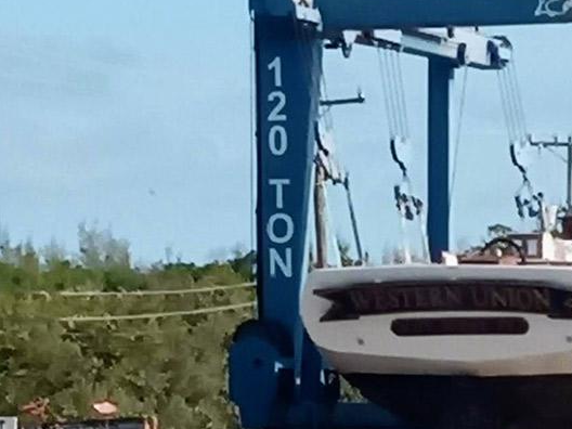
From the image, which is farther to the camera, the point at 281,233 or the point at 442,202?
the point at 442,202

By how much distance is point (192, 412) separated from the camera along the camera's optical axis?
71.2m

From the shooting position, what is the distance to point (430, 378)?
39.2 m

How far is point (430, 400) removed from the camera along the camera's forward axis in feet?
130

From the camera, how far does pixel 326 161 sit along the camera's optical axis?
44.2 metres

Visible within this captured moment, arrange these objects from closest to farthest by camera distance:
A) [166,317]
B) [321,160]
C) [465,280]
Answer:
[465,280], [321,160], [166,317]

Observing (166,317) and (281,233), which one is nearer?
(281,233)

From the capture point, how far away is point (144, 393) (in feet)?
229

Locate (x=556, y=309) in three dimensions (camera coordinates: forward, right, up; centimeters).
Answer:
(3682, 382, -134)

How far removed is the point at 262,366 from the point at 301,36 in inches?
214

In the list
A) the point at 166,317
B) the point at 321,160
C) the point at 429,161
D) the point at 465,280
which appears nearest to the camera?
the point at 465,280

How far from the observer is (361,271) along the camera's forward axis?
38.0 m

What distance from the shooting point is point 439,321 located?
1481 inches

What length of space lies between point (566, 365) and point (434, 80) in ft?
51.0

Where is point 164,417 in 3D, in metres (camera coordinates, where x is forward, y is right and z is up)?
(69.90, -3.25, -5.42)

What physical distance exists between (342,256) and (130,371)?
2298 centimetres

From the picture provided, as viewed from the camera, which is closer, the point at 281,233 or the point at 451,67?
the point at 281,233

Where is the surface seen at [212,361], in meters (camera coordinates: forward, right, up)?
(74.56, -2.08, -4.18)

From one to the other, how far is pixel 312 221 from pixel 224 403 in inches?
1180

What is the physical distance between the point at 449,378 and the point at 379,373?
1073 mm

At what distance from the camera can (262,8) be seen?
139ft

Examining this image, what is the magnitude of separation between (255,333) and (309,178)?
2.80 m

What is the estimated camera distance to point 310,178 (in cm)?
4304
